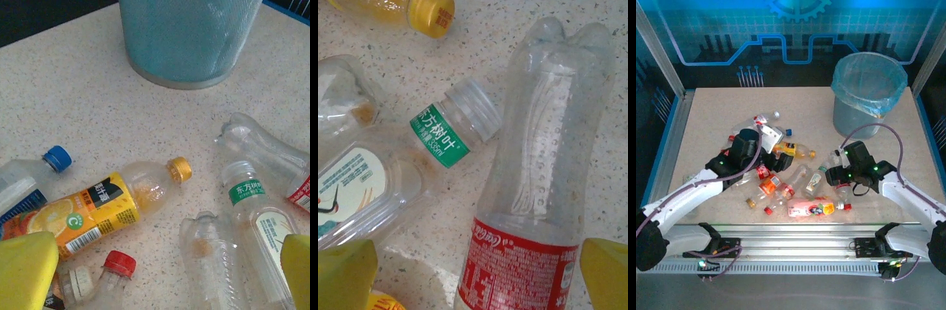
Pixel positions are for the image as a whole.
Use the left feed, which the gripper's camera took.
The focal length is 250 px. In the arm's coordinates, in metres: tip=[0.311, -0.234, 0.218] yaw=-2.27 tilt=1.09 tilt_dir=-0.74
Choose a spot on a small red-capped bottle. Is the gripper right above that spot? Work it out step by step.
Small red-capped bottle: pixel (110, 274)
Spot straight below the gripper: (153, 300)
Error right in the image ≈ -0.043 m
Error up in the image ≈ 0.016 m
Image right, in the arm's axes = (cos(yaw), sin(yaw)) = (cos(-2.27), sin(-2.27)) = (-0.644, -0.765)
Image up, in the arm's axes = (-sin(yaw), cos(yaw)) = (0.765, -0.644)
Move = error right × image right + error up × image up = -0.043 × (-0.644, -0.765) + 0.016 × (0.765, -0.644) = (0.040, 0.023) m
Goal = tip + move = (0.311, -0.234) + (0.040, 0.023) = (0.351, -0.211) m
Distance to move = √(0.040² + 0.023²) = 0.046 m
Lined up (within 0.02 m)? 0.046 ≥ 0.02, so no
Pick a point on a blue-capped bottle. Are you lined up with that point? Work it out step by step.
Blue-capped bottle: pixel (17, 194)
Spot straight below the gripper: (153, 300)
Error right in the image ≈ -0.148 m
Error up in the image ≈ 0.089 m
Image right, in the arm's axes = (cos(yaw), sin(yaw)) = (cos(-2.27), sin(-2.27)) = (-0.644, -0.765)
Image up, in the arm's axes = (-sin(yaw), cos(yaw)) = (0.765, -0.644)
Move = error right × image right + error up × image up = -0.148 × (-0.644, -0.765) + 0.089 × (0.765, -0.644) = (0.163, 0.056) m
Goal = tip + move = (0.311, -0.234) + (0.163, 0.056) = (0.474, -0.178) m
Distance to move = √(0.163² + 0.056²) = 0.172 m
Lined up (within 0.02 m)? 0.172 ≥ 0.02, so no
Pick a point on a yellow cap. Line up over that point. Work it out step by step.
Yellow cap: pixel (181, 170)
Spot straight below the gripper: (153, 300)
Error right in the image ≈ 0.027 m
Error up in the image ≈ 0.131 m
Image right, in the arm's axes = (cos(yaw), sin(yaw)) = (cos(-2.27), sin(-2.27)) = (-0.644, -0.765)
Image up, in the arm's axes = (-sin(yaw), cos(yaw)) = (0.765, -0.644)
Move = error right × image right + error up × image up = 0.027 × (-0.644, -0.765) + 0.131 × (0.765, -0.644) = (0.083, -0.105) m
Goal = tip + move = (0.311, -0.234) + (0.083, -0.105) = (0.394, -0.339) m
Distance to move = √(0.083² + (-0.105)²) = 0.134 m
Already lined up (within 0.02 m)? 0.134 ≥ 0.02, so no
